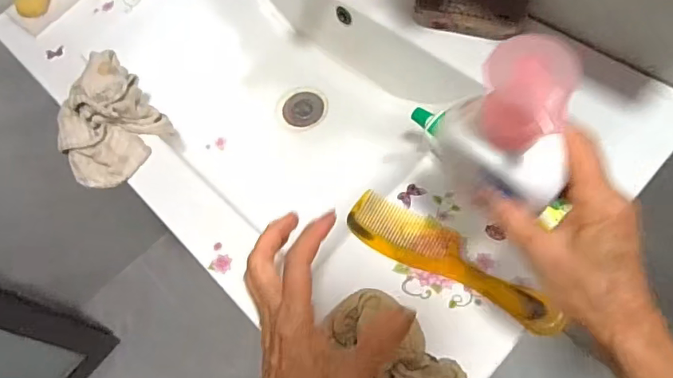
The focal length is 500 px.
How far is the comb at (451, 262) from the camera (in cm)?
47.2
